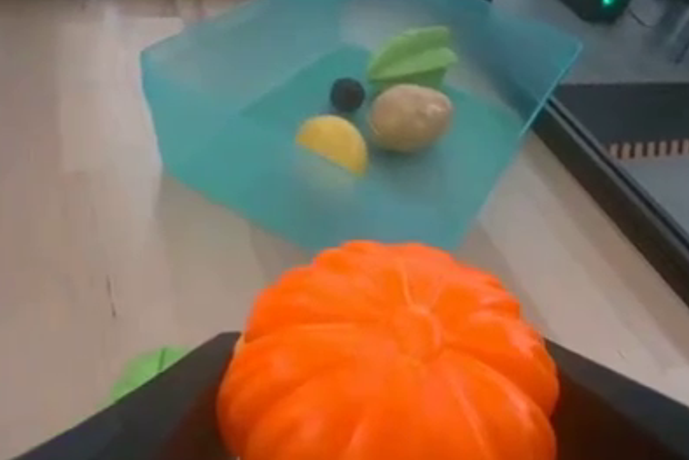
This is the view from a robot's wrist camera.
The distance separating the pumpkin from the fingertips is 1.3 inches.
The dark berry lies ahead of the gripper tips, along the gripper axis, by 12.3 inches.
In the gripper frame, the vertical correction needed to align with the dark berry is 1.4 inches up.
